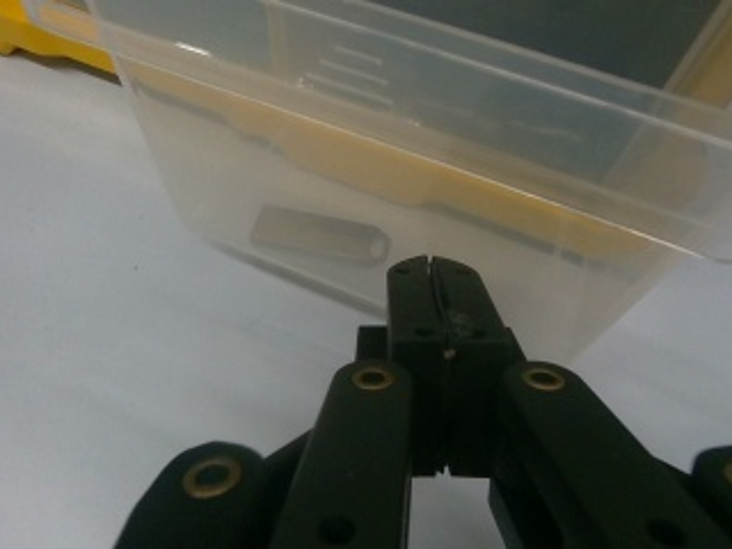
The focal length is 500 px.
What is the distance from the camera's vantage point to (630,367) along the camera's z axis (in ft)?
0.513

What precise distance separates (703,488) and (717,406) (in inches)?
4.72

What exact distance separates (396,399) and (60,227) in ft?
0.506

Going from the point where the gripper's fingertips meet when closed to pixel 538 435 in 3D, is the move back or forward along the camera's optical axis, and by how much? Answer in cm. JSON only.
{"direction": "back", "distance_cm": 5.1}

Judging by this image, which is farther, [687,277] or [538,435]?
[687,277]

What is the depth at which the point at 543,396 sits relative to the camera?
6.8 centimetres

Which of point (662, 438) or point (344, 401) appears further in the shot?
point (662, 438)

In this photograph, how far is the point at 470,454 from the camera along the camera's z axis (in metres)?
0.079

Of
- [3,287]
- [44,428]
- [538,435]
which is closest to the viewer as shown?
[538,435]

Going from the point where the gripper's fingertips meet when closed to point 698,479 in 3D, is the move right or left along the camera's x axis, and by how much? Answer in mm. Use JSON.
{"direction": "right", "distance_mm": 27}

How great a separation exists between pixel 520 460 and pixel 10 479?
0.131m

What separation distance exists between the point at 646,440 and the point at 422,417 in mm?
102

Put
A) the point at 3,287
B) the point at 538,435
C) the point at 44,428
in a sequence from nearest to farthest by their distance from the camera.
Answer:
the point at 538,435 < the point at 44,428 < the point at 3,287

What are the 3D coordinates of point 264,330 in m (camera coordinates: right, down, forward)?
(-0.032, 0.018, 0.156)

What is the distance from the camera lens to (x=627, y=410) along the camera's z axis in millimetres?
148

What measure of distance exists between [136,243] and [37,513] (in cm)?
8.4

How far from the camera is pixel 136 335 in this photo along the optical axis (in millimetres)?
153

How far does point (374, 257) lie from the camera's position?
0.446 ft

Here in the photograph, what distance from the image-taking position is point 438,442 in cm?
7.9

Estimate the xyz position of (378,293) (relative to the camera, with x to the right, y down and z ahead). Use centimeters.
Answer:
(0.4, 0.6, 15.5)

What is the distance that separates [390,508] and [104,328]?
0.431 feet

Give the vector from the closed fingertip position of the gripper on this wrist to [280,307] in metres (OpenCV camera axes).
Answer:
(-0.039, 0.004, 0.049)

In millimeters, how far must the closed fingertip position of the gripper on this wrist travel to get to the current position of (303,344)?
55

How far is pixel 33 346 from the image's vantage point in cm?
14.8

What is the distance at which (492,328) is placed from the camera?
0.081 meters

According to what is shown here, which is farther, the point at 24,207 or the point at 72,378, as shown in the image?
the point at 24,207

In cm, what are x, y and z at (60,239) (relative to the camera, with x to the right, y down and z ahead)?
(-10.3, -1.2, 16.9)
